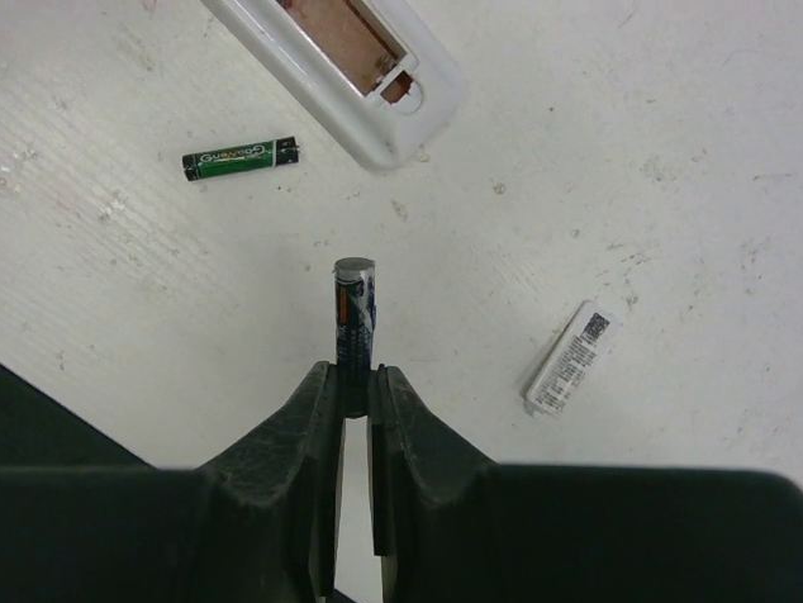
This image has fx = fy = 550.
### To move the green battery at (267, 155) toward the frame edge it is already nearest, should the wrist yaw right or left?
right

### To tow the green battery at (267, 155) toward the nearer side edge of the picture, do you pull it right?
no

